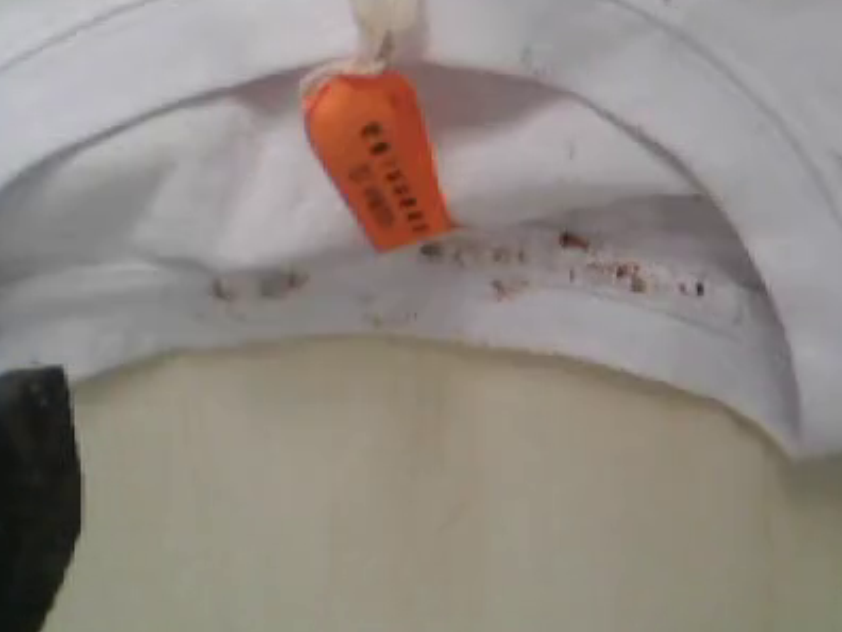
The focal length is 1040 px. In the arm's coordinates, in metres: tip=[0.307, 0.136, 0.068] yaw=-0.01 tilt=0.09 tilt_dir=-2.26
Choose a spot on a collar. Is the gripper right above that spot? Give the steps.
Collar: at (445, 20)
Where the gripper would land: (516, 137)
Error right in the picture ≈ -0.013 m
Error up in the picture ≈ 0.022 m
Picture right, in the arm's axes = (cos(yaw), sin(yaw)) = (cos(-0.01), sin(-0.01)) = (1.000, -0.010)
Picture up, in the arm's axes = (-sin(yaw), cos(yaw)) = (0.010, 1.000)
Move = error right · picture right + error up · picture up = -0.013 · (1.000, -0.010) + 0.022 · (0.010, 1.000) = (-0.013, 0.022) m
Target = tip + move = (0.307, 0.136) + (-0.013, 0.022) = (0.294, 0.158) m
Distance to move = √((-0.013)² + 0.022²) = 0.026 m
Lined up (within 0.02 m)? 0.026 ≥ 0.02, so no
